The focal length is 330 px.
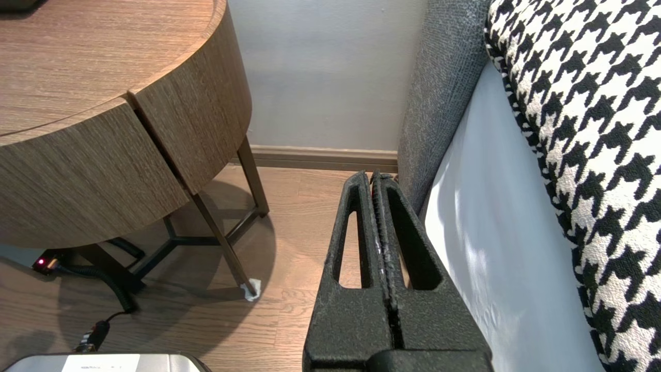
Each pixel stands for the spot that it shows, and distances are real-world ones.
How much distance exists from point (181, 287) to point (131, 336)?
13.3cm

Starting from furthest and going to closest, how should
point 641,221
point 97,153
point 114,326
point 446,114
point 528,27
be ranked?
1. point 114,326
2. point 446,114
3. point 97,153
4. point 528,27
5. point 641,221

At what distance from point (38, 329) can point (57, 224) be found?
1.959ft

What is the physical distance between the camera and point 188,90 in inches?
12.53

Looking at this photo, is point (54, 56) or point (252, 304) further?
point (252, 304)

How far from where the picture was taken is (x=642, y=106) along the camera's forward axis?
130 mm

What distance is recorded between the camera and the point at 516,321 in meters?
0.25

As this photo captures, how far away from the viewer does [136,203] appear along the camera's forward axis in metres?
0.34

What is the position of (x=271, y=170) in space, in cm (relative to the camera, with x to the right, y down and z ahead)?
(-18.3, -5.3, 97.7)

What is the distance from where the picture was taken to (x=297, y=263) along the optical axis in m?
0.79

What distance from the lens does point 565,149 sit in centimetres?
16.8

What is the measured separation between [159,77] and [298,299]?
56.8cm

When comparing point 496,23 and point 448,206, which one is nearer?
point 496,23

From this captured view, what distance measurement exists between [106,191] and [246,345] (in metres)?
0.49

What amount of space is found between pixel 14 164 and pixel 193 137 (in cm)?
14.4

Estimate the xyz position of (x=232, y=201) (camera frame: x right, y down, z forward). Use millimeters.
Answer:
(-272, 35, 893)

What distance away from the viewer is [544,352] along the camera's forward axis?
0.22 meters

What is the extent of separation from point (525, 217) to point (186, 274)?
0.75 meters

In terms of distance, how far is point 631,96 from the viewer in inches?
5.31

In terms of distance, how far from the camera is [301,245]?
0.82 m

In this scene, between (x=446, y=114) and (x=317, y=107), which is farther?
(x=317, y=107)

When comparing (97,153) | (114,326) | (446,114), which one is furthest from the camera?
(114,326)

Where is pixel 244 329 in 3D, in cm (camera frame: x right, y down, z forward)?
(-19.0, 30.0, 69.7)
